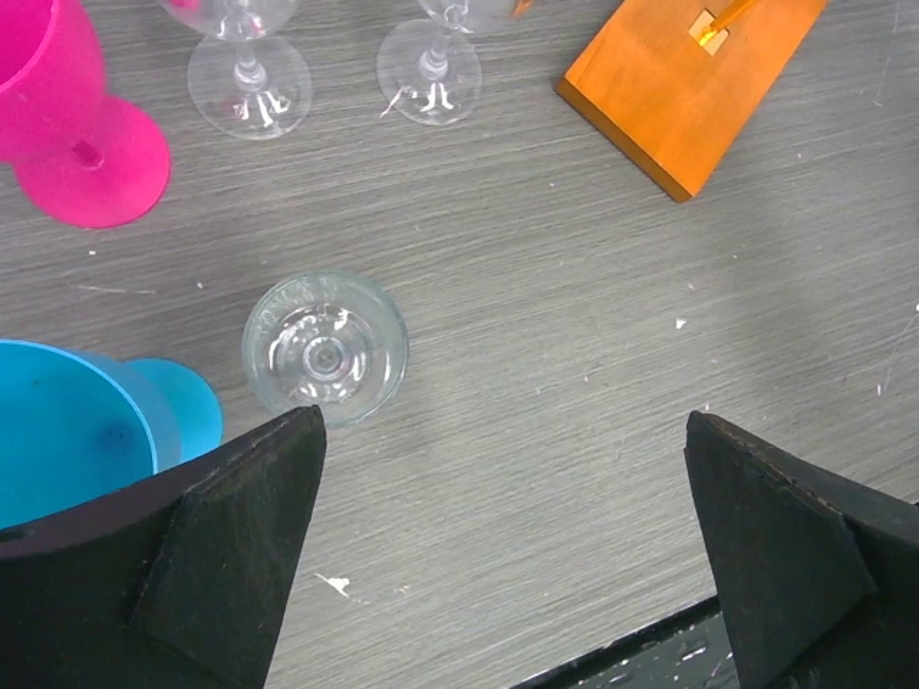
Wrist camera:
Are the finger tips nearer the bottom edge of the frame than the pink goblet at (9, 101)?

yes

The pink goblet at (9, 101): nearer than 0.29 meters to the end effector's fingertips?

yes

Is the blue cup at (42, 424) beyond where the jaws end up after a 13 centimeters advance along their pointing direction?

no

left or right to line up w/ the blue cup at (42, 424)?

left

